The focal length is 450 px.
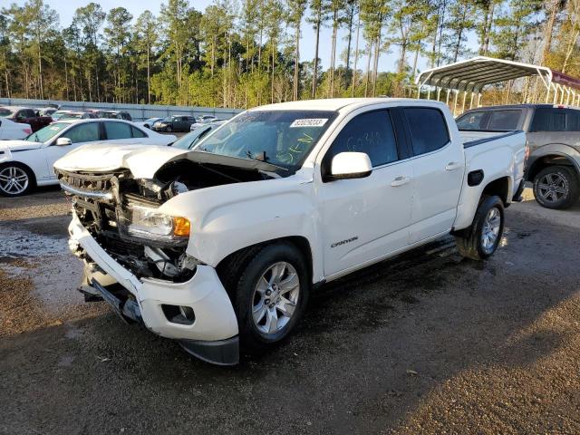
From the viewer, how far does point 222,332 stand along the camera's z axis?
2.73 metres

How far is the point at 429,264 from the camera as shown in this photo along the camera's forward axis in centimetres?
527

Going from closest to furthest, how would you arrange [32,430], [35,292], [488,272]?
[32,430]
[35,292]
[488,272]

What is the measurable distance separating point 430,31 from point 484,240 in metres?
37.0

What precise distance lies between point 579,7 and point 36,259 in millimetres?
32273

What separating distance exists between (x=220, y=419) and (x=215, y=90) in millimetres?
64478

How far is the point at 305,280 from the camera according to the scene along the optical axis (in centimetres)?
329

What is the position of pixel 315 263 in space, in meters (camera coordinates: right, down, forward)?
(0.19, 0.34, 3.33)

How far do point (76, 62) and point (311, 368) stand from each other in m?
80.1

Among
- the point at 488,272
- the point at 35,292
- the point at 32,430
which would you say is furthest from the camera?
the point at 488,272

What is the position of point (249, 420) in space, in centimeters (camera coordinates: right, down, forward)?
(-23, 115, 253)

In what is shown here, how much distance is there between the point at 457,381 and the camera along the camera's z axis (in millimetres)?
2932

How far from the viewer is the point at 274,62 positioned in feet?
189

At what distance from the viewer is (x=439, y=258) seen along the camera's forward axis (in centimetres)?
547

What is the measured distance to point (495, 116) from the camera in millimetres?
8945

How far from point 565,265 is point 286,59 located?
57098 mm

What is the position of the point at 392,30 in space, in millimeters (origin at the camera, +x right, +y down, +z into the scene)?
(9352, -17015, 40812)

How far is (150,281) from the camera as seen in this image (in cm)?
274

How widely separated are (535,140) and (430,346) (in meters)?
6.72

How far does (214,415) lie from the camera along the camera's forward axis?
2564mm

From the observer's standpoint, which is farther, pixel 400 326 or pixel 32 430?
pixel 400 326

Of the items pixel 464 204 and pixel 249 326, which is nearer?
pixel 249 326

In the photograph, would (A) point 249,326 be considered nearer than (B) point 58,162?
Yes
